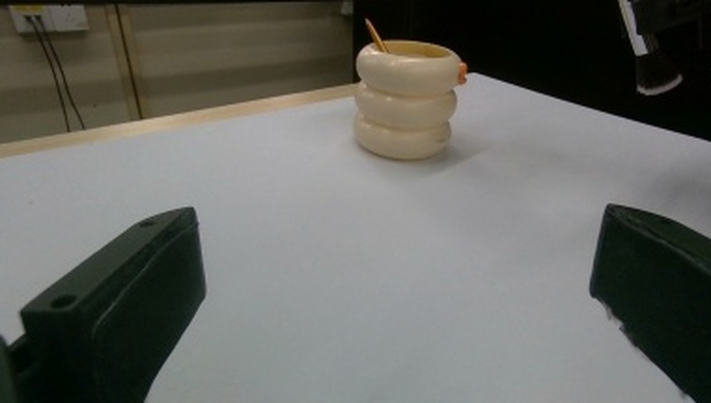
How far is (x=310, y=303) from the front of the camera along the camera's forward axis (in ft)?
0.775

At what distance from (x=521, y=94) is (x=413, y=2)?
3.482ft

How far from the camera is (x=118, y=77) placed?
134.2cm

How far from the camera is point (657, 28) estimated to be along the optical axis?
268mm

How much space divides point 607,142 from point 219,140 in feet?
1.452

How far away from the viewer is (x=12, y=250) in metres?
0.258

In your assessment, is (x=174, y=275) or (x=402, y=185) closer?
(x=174, y=275)

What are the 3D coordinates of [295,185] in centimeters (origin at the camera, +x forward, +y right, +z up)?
(34.9, -5.1, 1.4)

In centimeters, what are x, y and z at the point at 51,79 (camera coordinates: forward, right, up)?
(120.6, -91.6, 36.9)

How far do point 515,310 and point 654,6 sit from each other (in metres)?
0.222

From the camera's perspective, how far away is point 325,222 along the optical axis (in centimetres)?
30.6

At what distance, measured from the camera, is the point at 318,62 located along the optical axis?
1.824 metres

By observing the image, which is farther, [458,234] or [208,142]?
[208,142]

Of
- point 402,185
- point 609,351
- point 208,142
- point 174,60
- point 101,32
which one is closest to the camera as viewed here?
point 609,351

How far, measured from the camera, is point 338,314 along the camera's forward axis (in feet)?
0.756

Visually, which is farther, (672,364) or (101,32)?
(101,32)

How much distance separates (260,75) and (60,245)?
1.522m

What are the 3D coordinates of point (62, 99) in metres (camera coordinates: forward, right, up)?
(1.249, -0.912, 0.317)

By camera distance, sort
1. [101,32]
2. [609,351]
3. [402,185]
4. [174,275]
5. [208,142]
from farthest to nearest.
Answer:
[101,32] > [208,142] > [402,185] > [609,351] > [174,275]

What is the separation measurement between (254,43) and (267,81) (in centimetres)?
16.1

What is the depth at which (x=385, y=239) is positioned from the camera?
0.292m

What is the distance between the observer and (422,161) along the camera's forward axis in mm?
405

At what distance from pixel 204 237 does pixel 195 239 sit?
21.2cm
